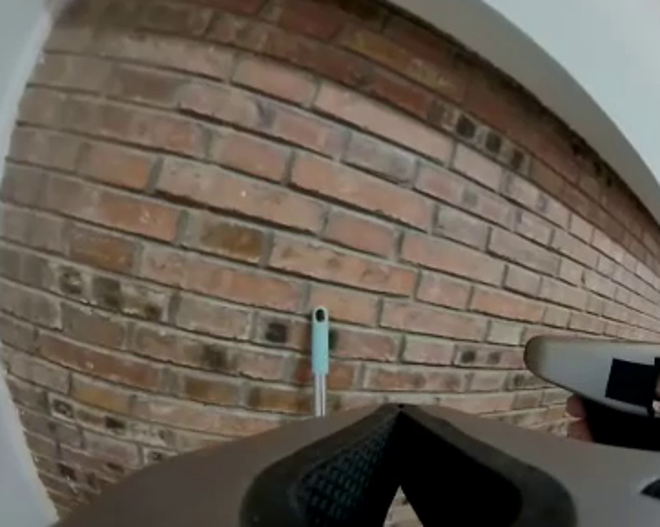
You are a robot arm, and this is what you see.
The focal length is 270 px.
Can you tell how far the mop @ (318, 354) is from the camera? Answer: 15 in
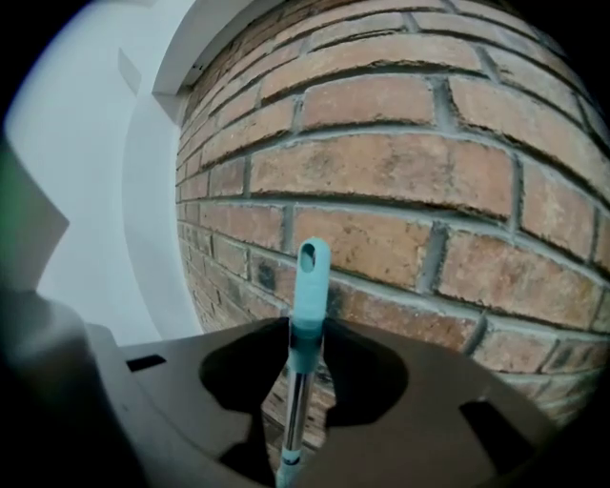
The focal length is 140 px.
Can you tell how far pixel (190, 221) is from the camera? Answer: 12 in
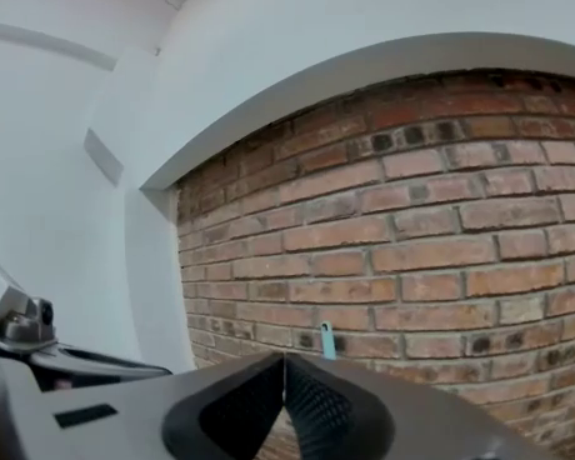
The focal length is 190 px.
Can you tell how far the mop @ (326, 340) is from the camera? Answer: 13 in
